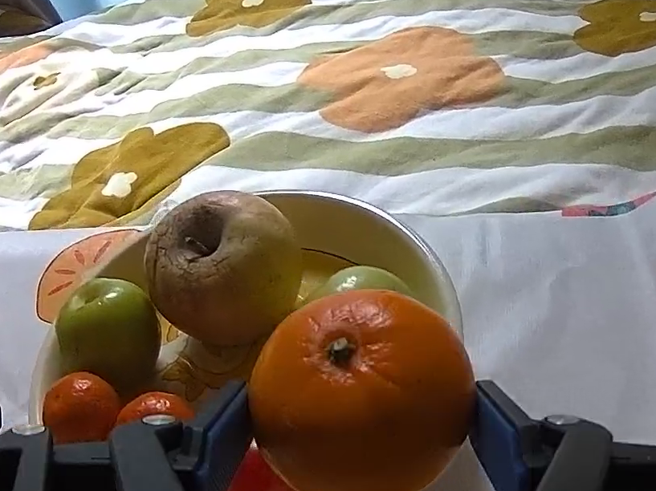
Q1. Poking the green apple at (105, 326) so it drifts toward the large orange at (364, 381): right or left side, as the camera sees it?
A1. left

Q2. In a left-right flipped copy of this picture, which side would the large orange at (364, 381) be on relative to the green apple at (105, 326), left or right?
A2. left

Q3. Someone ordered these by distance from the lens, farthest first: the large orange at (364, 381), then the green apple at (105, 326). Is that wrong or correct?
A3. wrong

